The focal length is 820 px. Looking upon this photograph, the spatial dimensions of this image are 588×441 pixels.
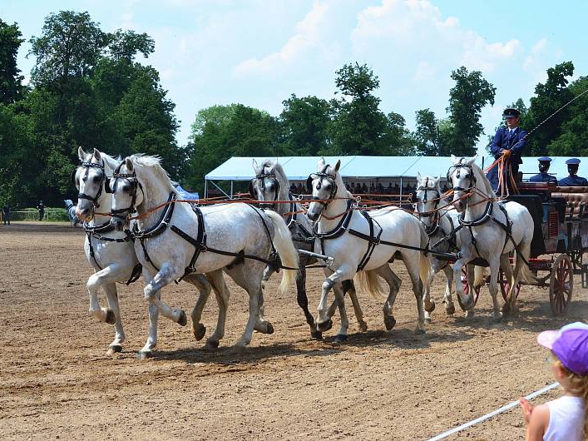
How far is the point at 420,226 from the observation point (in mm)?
12162

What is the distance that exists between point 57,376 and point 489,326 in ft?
21.1

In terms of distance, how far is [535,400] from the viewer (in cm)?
727

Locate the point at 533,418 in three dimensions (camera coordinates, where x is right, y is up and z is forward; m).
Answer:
(0.99, -0.81, 3.38)

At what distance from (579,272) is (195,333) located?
283 inches

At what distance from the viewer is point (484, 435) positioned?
628 cm

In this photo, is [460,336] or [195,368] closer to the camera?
[195,368]

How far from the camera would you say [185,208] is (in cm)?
1000

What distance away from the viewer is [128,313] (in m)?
13.4

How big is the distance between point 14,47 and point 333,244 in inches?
2328

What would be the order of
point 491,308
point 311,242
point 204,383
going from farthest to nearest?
point 491,308, point 311,242, point 204,383

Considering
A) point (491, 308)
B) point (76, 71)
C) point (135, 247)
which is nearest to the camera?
point (135, 247)

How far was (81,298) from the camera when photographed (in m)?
15.3

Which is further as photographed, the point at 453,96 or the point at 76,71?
the point at 453,96

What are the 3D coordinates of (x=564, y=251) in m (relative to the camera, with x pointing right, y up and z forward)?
(4.63, -0.53, 14.05)

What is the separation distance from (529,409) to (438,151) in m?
75.9

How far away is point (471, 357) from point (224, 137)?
70115mm

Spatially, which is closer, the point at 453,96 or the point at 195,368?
the point at 195,368

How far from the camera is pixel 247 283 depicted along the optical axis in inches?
418

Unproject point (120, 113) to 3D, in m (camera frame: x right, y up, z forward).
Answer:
(-14.13, 8.69, 67.08)

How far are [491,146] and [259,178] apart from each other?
182 inches

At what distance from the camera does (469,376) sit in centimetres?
841

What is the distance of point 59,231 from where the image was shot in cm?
3977
